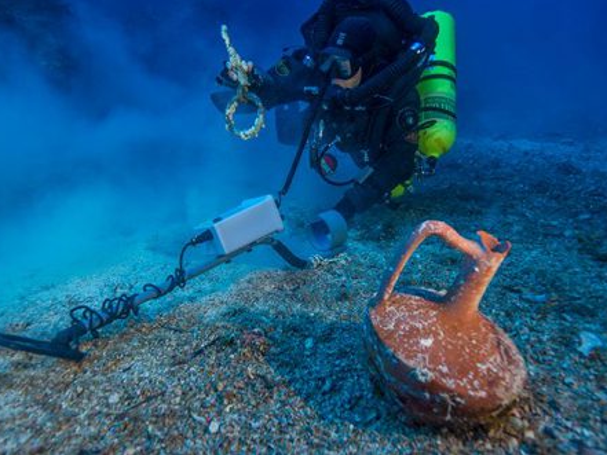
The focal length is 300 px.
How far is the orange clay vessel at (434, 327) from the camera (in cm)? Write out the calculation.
Endpoints: (440, 220), (440, 424)
True size ≈ 26.8 cm
Size in pixels = 424 - 220 = 204 px
Distance from the camera = focal length · true size / size in pixels = 300 · 26.8 / 204 = 39.4 cm
